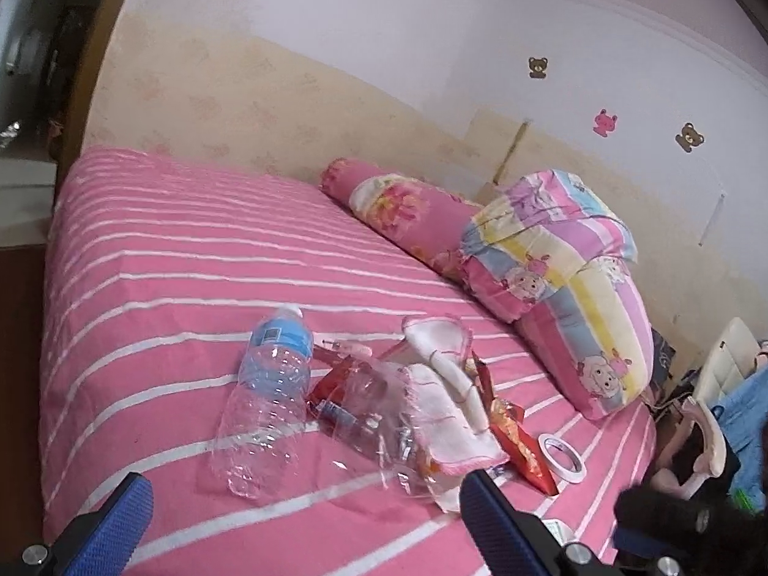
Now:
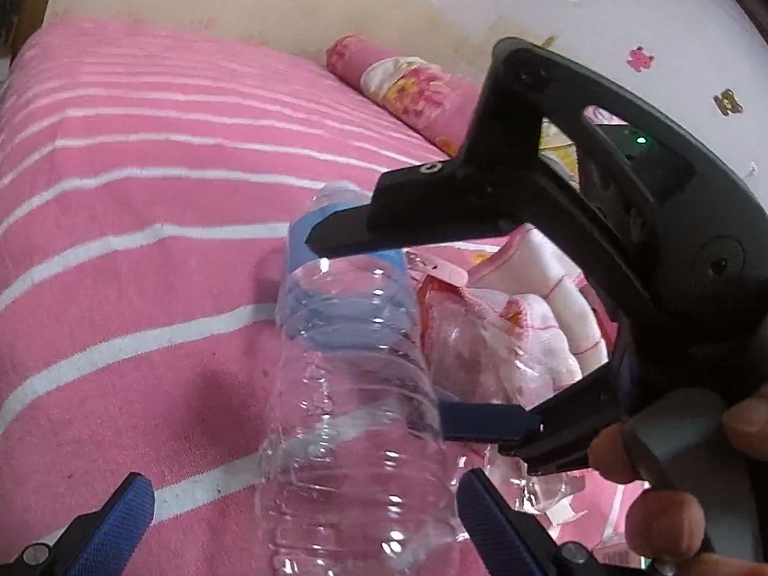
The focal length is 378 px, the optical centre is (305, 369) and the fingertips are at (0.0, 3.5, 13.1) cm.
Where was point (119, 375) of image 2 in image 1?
[162, 402]
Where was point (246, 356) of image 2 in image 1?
[225, 398]
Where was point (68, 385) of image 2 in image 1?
[136, 405]
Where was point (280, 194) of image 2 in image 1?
[259, 313]
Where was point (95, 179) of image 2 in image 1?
[147, 303]
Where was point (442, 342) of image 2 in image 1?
[354, 392]
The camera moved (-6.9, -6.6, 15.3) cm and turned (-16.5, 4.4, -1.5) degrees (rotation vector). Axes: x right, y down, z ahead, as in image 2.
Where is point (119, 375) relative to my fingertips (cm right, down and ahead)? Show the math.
Match in image 1: (162, 402)
Lens distortion: noticeable, but triangulation still works here
With the camera's turn undone = (162, 402) rotated by (16.5, -4.4, 1.5) degrees = (125, 287)
Disparity in y = 287 - 375 = -88 px
Pixels from centre = 287 - 369 = -82 px
Depth = (focal length * move down - pixels from centre * move ahead) / disparity = (378 * (-6.6) - (-82) * 15.3) / (-88) = (-2494.8 - (-1254.6)) / (-88) = -1240.2 / (-88) = 14.1 cm
Right of the camera ~ -7.6 cm
Down from the camera ~ 0.3 cm
Offset = (right, down, depth) - fingertips = (-7.6, 0.3, 14.1) - (0.0, 3.5, 13.1) = (-7.6, -3.2, 1.0) cm
Would closing now pinch that exact spot? no
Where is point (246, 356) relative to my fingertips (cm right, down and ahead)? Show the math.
Match in image 1: (225, 398)
Lens distortion: small
With the camera's turn undone = (225, 398) rotated by (16.5, -4.4, 1.5) degrees = (193, 285)
Disparity in y = 285 - 356 = -71 px
Pixels from centre = 285 - 369 = -84 px
Depth = (focal length * move down - pixels from centre * move ahead) / disparity = (378 * (-6.6) - (-84) * 15.3) / (-71) = (-2494.8 - (-1285.2)) / (-71) = -1209.6 / (-71) = 17.0 cm
Right of the camera = (x - centre x) * depth / focal length = (246 - 305) * 17.0 / 378 = -2.7 cm
Down from the camera = (y - centre y) * depth / focal length = (356 - 369) * 17.0 / 378 = -0.6 cm
Offset = (right, down, depth) - fingertips = (-2.7, -0.6, 17.0) - (0.0, 3.5, 13.1) = (-2.7, -4.1, 3.9) cm
Would closing now pinch that exact spot? no
